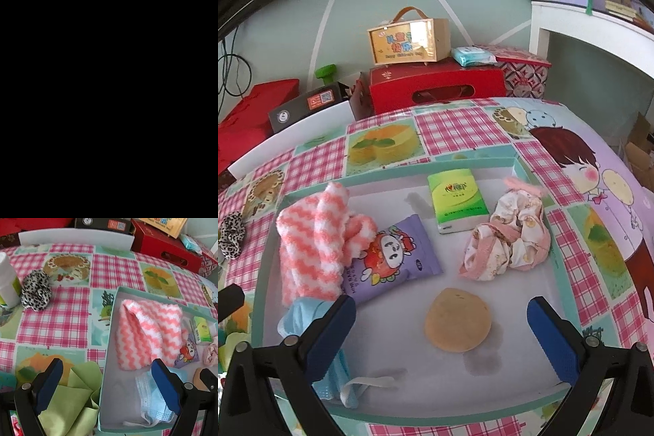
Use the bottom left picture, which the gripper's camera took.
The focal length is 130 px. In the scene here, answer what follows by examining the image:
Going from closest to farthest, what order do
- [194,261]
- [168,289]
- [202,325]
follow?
[202,325]
[168,289]
[194,261]

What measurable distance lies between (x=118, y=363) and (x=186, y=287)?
318mm

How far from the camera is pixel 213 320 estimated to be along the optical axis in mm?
261

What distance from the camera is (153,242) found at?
38.6cm

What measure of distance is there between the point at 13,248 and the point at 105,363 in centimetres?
43.3

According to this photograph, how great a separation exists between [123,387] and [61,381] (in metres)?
0.092

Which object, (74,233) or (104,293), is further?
(74,233)

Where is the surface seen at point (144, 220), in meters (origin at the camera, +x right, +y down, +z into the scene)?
(0.171, -0.497, 0.426)

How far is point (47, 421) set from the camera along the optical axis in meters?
0.116

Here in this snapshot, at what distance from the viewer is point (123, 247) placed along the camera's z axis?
37.1cm

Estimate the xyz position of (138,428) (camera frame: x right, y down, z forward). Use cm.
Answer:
(4.0, 13.7, 12.9)

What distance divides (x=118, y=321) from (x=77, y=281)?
0.128 meters

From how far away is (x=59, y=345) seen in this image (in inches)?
7.38

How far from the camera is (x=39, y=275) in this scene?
0.643 ft

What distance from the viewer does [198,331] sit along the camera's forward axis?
23.2 cm

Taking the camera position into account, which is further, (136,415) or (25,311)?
(25,311)

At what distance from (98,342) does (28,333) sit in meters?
0.119

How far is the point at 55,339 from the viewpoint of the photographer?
0.190 m

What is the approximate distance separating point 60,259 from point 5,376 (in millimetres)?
280

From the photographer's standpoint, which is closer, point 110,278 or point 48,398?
point 48,398

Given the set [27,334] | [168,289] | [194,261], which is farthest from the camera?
[194,261]

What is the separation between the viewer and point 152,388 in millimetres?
150

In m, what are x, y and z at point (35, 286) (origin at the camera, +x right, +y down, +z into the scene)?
(-0.125, -0.068, 0.184)
